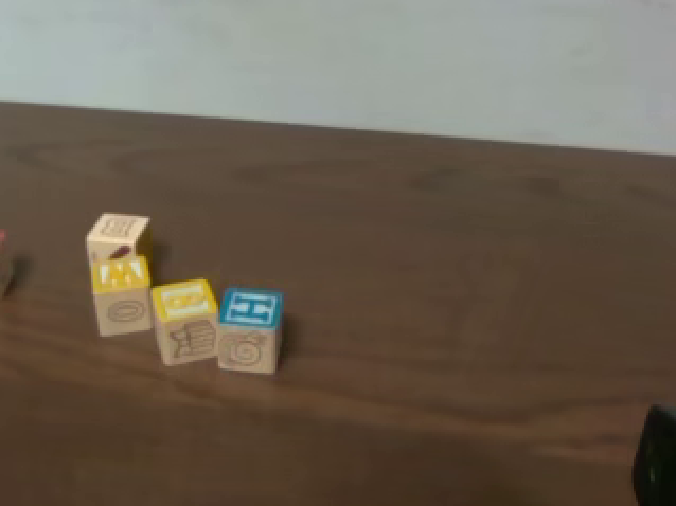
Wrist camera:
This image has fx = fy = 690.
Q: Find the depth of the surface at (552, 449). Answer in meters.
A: 0.319 meters, roughly.
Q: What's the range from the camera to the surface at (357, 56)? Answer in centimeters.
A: Around 56.7 centimeters.
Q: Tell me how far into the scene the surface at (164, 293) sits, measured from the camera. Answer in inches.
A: Roughly 13.6 inches.
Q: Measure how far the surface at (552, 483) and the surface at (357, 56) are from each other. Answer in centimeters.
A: Straight line: 37.9 centimeters.
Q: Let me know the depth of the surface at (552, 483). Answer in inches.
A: About 12.0 inches from the camera.
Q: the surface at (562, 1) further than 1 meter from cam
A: Nope
